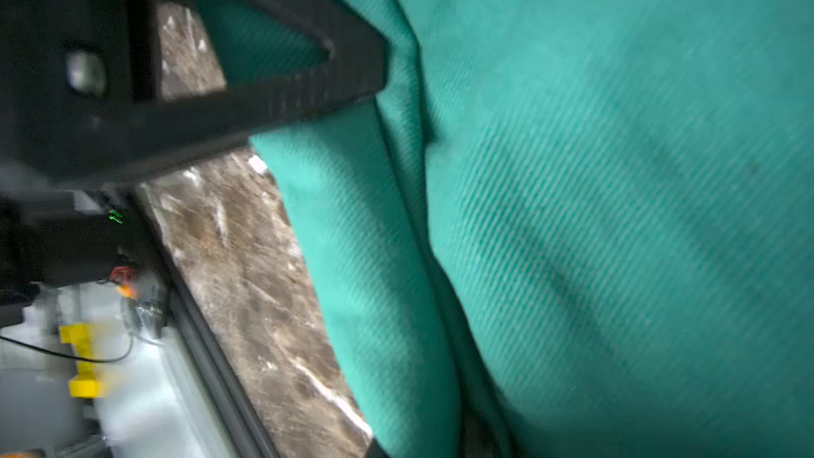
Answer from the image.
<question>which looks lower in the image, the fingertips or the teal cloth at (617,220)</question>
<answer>The fingertips</answer>
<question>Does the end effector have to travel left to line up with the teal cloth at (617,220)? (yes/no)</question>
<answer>No</answer>
